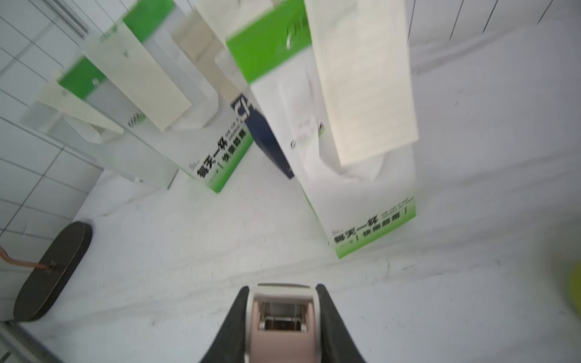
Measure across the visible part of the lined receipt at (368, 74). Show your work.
Actual span ≈ 7.0 cm
Opposite edges: (321, 83), (409, 67)
Apparent span = √((409 - 321)² + (83 - 67)²) = 89 px
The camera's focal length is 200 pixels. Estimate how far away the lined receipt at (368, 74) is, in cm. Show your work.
Depth = focal length × actual span / apparent span = 200 × 7.0 / 89 = 15.7 cm
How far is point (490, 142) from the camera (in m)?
0.300
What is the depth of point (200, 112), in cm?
35.7
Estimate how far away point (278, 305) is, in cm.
8.3
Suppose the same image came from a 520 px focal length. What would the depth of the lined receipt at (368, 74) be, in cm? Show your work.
Depth = focal length × actual span / apparent span = 520 × 7.0 / 89 = 40.9 cm
